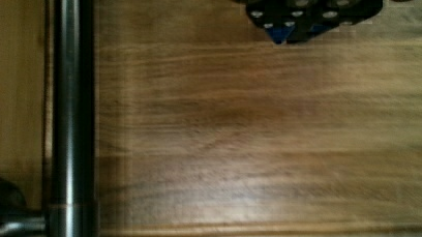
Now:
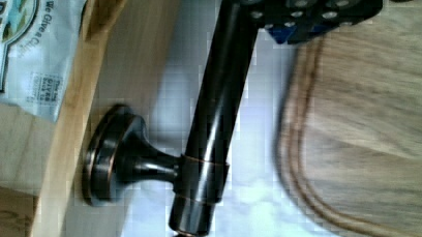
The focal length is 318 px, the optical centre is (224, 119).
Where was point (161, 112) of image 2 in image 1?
out of view
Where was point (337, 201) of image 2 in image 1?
hidden
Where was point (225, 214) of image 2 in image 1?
out of view
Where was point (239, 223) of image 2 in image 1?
out of view
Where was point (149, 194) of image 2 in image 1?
out of view
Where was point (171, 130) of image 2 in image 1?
out of view
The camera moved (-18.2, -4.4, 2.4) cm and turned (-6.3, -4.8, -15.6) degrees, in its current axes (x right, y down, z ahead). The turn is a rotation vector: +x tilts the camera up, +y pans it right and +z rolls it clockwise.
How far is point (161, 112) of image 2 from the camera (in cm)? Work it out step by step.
Match in image 1: out of view, so can't triangulate
Estimated depth ≈ 24.7 cm
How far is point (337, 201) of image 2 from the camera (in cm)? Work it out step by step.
Match in image 1: hidden, so can't triangulate
Estimated depth ≈ 22.3 cm
